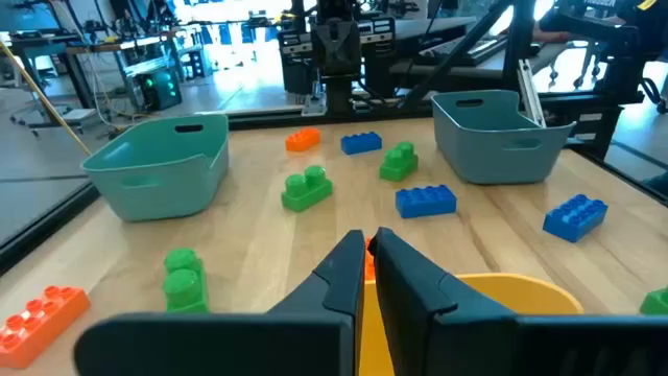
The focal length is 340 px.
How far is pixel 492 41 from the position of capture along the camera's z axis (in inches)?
37.54

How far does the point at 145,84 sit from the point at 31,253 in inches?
192.40

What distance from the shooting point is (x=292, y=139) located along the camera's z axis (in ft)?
1.958

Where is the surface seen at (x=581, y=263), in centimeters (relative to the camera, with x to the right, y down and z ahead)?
(22.2, 6.5, 30.2)

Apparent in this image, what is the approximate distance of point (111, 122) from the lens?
162.47 inches

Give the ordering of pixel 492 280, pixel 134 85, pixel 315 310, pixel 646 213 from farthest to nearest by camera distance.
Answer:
pixel 134 85 > pixel 646 213 > pixel 492 280 > pixel 315 310

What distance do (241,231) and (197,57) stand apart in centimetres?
575.9

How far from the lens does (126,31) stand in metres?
4.473

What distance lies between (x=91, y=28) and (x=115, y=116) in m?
1.098

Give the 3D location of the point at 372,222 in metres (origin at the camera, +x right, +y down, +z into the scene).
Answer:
(0.041, 0.036, 0.388)

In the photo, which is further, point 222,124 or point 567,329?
point 222,124

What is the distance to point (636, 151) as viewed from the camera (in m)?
2.652

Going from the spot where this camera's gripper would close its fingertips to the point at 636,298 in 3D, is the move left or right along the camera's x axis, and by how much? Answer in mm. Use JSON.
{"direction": "right", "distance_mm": 229}

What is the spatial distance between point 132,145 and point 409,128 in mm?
480

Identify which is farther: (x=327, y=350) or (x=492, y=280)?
(x=492, y=280)

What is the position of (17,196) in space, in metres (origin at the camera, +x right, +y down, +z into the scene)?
(-2.392, 0.041, 2.503)

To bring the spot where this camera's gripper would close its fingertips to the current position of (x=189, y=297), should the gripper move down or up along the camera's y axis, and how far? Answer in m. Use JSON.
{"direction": "down", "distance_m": 0.066}

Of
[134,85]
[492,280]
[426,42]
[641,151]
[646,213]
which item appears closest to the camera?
[492,280]

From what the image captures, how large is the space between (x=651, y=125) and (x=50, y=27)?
6335mm

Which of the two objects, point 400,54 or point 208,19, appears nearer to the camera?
point 400,54

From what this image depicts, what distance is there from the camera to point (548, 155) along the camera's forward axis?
1.353 feet

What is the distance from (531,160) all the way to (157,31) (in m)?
5.496

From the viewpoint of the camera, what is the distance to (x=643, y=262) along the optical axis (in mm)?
297

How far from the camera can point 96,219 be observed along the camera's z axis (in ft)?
1.423

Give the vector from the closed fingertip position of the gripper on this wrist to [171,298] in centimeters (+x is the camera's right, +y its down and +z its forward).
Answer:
(-14.0, 6.5, 15.5)

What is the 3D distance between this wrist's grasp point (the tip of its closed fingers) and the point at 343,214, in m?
0.297

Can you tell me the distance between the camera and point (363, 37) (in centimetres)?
53.7
